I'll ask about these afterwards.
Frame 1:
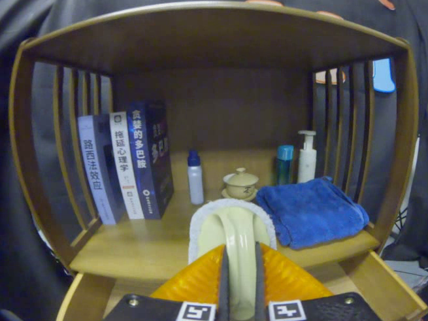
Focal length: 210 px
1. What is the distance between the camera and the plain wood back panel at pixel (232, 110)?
52.6 cm
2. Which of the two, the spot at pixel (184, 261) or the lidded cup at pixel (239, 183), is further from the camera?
the lidded cup at pixel (239, 183)
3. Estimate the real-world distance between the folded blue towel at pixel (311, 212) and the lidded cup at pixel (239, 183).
17.8 cm
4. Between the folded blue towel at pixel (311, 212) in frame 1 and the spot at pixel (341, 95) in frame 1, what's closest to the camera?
the folded blue towel at pixel (311, 212) in frame 1
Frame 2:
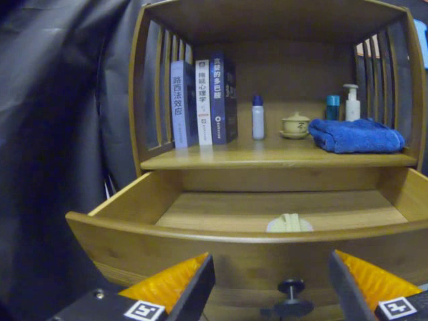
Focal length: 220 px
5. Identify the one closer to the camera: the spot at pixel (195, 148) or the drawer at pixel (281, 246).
the drawer at pixel (281, 246)
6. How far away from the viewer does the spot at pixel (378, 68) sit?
40.8 cm
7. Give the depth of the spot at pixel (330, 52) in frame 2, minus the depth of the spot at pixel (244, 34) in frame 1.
28.8 cm
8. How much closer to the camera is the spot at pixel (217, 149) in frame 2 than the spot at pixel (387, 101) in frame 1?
9.2 cm
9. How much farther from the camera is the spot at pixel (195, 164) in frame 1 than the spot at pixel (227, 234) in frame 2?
28.0 cm
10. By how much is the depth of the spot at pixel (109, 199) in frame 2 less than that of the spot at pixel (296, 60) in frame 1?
9.4 cm
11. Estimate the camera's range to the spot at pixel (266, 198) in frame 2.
46.5 cm
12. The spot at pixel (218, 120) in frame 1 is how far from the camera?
53.0 cm
